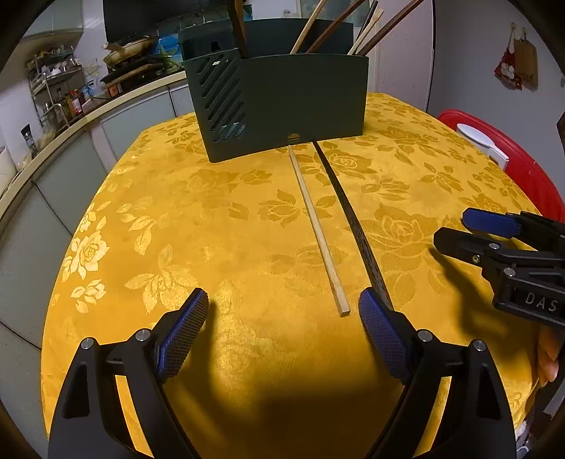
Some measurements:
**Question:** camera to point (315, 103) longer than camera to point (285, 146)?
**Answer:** No

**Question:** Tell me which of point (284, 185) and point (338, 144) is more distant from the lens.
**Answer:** point (338, 144)

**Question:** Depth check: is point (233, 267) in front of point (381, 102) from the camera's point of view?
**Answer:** Yes

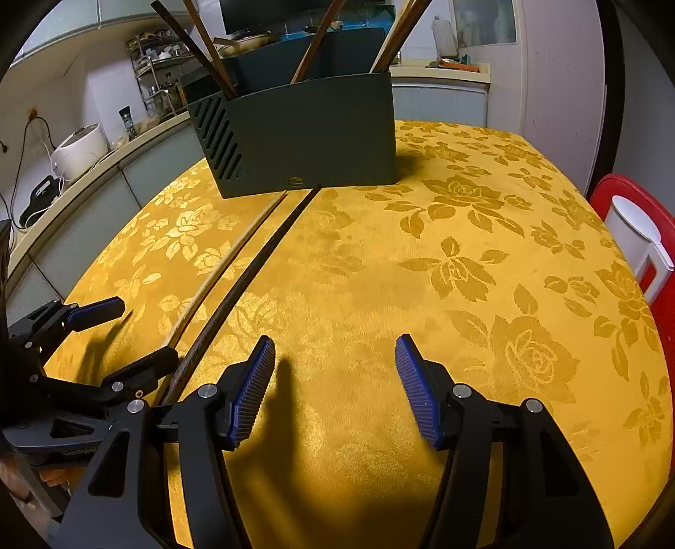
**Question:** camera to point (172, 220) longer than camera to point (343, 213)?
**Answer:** Yes

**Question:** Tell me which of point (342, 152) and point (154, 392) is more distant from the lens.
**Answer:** point (342, 152)

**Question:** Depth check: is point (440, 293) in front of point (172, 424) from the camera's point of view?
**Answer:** No

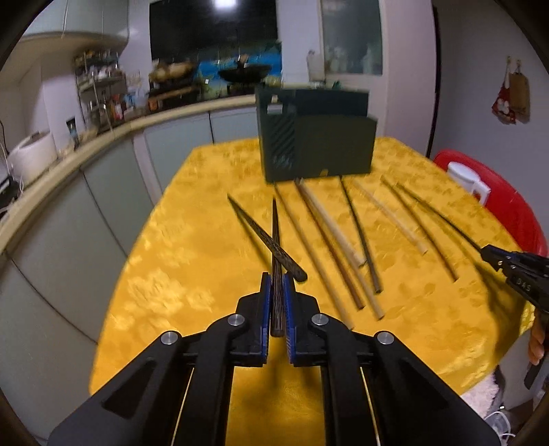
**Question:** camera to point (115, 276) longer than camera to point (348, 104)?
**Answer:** Yes

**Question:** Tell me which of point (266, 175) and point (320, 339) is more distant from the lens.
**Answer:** point (266, 175)

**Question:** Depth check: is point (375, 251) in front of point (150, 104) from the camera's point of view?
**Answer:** Yes

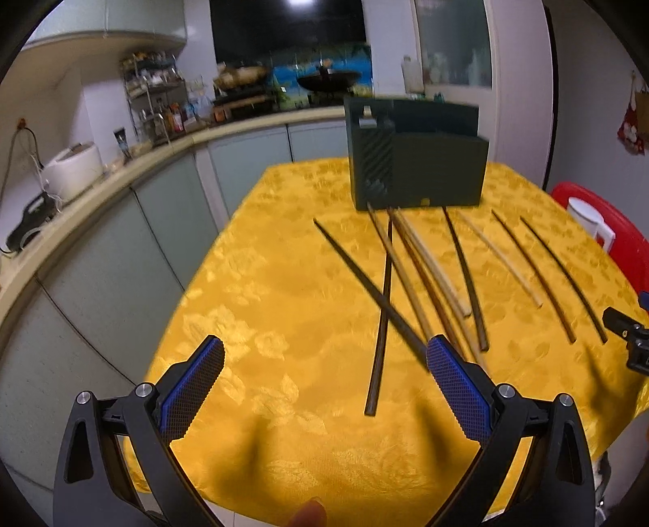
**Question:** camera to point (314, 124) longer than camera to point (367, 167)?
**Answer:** Yes

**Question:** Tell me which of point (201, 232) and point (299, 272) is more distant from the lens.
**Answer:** point (201, 232)

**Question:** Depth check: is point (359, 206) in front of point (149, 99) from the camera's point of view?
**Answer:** Yes

